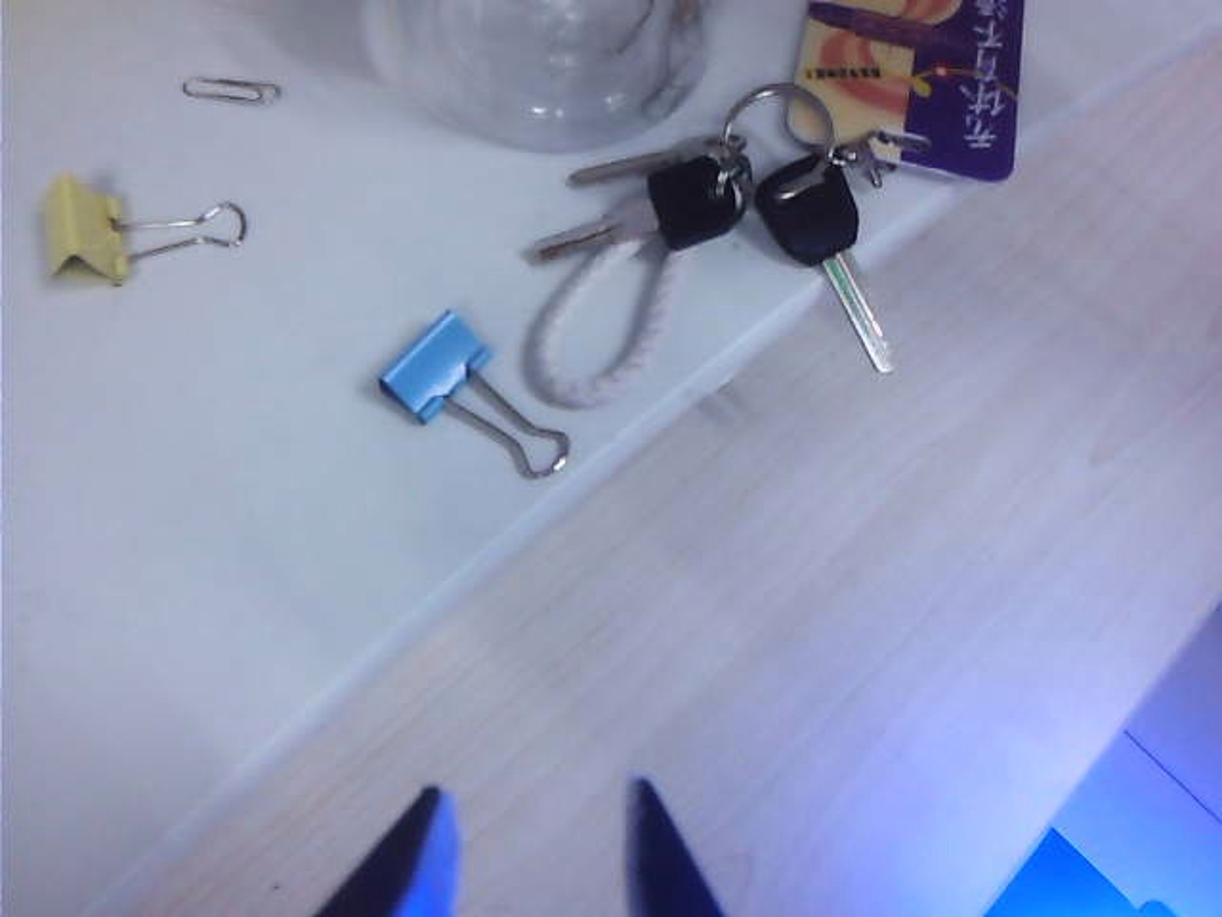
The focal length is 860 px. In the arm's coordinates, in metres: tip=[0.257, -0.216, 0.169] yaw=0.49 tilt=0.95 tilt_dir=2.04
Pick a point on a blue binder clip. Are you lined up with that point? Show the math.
Blue binder clip: pixel (443, 373)
Where the gripper would land, going straight down: (564, 848)
Offset right in the image ≈ -0.035 m
Offset up in the image ≈ 0.105 m
Image right, in the arm's axes = (cos(yaw), sin(yaw)) = (cos(0.49), sin(0.49)) = (0.882, 0.471)
Image up, in the arm's axes = (-sin(yaw), cos(yaw)) = (-0.471, 0.882)
Move = offset right * image right + offset up * image up = -0.035 * (0.882, 0.471) + 0.105 * (-0.471, 0.882) = (-0.080, 0.076) m
New position = tip + move = (0.257, -0.216) + (-0.080, 0.076) = (0.177, -0.140) m
Distance to move = sqrt((-0.080)^2 + 0.076^2) = 0.110 m
Lined up (within 0.02 m)? 0.110 >= 0.02, so no
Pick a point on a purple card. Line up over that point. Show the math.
Purple card: pixel (927, 79)
Where the gripper would land, going straight down: (564, 848)
Offset right in the image ≈ 0.100 m
Offset up in the image ≈ 0.214 m
Image right, in the arm's axes = (cos(yaw), sin(yaw)) = (cos(0.49), sin(0.49)) = (0.882, 0.471)
Image up, in the arm's axes = (-sin(yaw), cos(yaw)) = (-0.471, 0.882)
Move = offset right * image right + offset up * image up = 0.100 * (0.882, 0.471) + 0.214 * (-0.471, 0.882) = (-0.013, 0.236) m
New position = tip + move = (0.257, -0.216) + (-0.013, 0.236) = (0.244, 0.020) m
Distance to move = sqrt((-0.013)^2 + 0.236^2) = 0.236 m
Already lined up (within 0.02 m)? 0.236 >= 0.02, so no
